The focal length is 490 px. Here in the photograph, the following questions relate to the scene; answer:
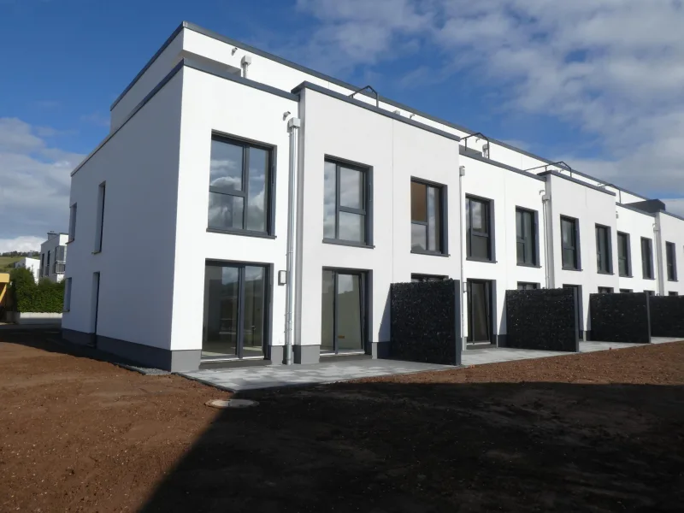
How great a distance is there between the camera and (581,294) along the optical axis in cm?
1877

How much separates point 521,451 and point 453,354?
6123 mm

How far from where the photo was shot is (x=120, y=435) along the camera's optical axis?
16.2 feet

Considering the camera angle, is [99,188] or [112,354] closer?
[112,354]

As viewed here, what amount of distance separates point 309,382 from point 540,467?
179 inches

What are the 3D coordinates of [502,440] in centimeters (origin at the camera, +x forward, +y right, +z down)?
(497, 163, 188)

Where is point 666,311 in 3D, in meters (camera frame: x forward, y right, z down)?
(21.22, 14.11, 2.40)

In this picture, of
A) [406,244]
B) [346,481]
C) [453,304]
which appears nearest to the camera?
[346,481]

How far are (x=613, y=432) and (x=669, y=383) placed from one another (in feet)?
14.3

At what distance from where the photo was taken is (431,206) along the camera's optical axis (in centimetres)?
1383

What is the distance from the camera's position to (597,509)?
131 inches

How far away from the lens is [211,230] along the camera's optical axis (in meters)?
9.68

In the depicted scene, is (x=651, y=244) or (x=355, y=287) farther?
(x=651, y=244)

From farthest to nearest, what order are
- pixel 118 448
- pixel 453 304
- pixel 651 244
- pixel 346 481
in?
pixel 651 244
pixel 453 304
pixel 118 448
pixel 346 481

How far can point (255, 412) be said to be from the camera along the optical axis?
5977 millimetres

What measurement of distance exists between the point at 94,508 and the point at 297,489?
4.48ft

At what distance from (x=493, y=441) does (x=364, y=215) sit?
7.89 m

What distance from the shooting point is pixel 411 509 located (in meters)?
3.29

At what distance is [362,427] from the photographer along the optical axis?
542 cm

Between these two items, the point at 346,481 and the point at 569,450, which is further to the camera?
the point at 569,450

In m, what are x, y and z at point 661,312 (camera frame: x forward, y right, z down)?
(21.28, 13.93, 2.44)

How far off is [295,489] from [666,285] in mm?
28065

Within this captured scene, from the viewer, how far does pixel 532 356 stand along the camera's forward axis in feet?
42.0
